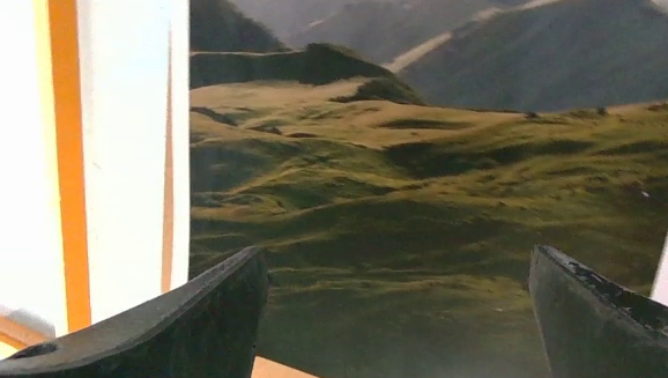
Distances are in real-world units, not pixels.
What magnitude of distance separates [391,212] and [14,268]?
0.36 meters

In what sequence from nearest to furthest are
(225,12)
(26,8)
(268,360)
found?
(225,12)
(268,360)
(26,8)

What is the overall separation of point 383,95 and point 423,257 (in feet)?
0.29

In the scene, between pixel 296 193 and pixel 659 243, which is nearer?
pixel 659 243

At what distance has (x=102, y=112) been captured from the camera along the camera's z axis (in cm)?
36.7

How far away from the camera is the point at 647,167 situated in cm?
20.3

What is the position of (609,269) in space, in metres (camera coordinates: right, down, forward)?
(0.131, 0.038, 0.220)

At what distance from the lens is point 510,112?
0.23m

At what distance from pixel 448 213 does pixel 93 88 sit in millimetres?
263

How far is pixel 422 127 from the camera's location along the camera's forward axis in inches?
9.92

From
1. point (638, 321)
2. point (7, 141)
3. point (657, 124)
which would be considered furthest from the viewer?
point (7, 141)

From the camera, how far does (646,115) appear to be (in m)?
0.20

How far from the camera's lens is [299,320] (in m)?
0.32

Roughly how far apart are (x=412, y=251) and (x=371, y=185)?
42mm

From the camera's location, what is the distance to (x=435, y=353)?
0.28m

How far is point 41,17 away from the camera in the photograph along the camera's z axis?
36.4cm

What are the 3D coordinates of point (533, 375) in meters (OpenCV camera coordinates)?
(0.105, 0.099, 0.249)

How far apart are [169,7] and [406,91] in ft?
0.53

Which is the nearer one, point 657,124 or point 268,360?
point 657,124

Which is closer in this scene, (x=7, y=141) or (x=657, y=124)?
(x=657, y=124)

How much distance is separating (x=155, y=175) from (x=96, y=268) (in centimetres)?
10.8

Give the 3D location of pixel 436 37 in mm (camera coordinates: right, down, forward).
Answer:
(50, -74, 239)

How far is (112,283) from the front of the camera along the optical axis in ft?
1.32
